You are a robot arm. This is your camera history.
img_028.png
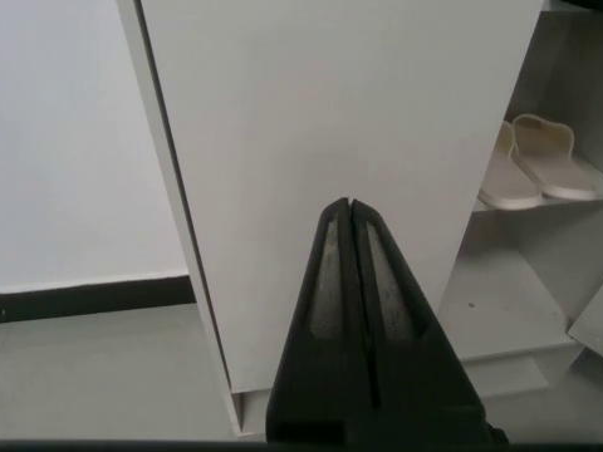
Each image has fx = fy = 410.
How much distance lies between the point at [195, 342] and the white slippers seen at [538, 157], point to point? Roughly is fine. Roughly 61 centimetres in a straight line.
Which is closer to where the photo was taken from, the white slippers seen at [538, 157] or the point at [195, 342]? The white slippers seen at [538, 157] is nearer the lens.
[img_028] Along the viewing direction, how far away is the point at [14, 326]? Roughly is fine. That's 74 centimetres.
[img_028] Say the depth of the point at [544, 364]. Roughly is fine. Somewhere near 65 centimetres.
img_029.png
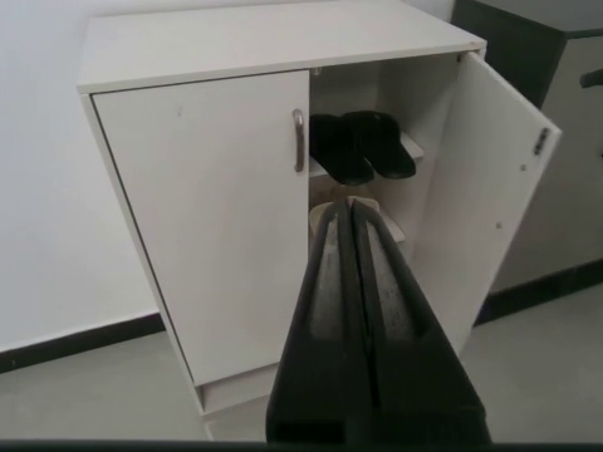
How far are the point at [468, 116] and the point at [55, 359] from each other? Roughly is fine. My estimate is 109 centimetres.
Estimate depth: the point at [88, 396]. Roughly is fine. 98 centimetres from the camera.
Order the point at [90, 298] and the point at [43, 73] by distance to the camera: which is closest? The point at [43, 73].
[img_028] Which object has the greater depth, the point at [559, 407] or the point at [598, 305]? The point at [559, 407] is further away.
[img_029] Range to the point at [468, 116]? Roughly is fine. The point at [468, 116] sits about 62 centimetres away.
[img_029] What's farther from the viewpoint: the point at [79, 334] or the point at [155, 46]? The farther one is the point at [79, 334].
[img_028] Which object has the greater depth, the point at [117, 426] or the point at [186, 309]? That's the point at [186, 309].
